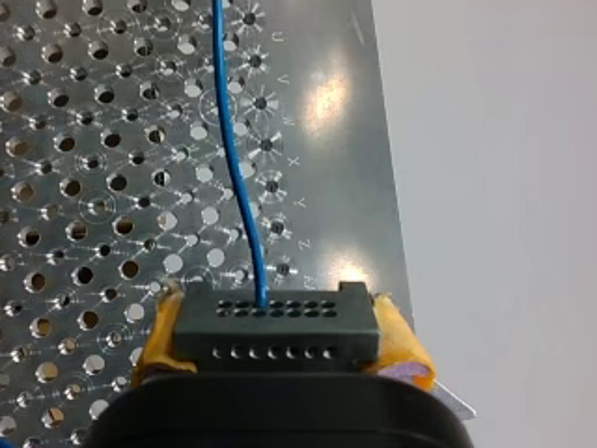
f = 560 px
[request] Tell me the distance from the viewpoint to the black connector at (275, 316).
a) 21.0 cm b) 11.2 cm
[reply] b
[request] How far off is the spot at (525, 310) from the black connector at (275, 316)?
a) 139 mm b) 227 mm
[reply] b
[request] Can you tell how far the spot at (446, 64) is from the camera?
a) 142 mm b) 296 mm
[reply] b
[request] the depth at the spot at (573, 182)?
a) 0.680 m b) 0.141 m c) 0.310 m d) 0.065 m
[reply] c
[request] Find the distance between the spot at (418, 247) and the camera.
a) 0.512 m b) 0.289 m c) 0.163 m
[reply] b
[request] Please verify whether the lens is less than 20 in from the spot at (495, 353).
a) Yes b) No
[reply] a
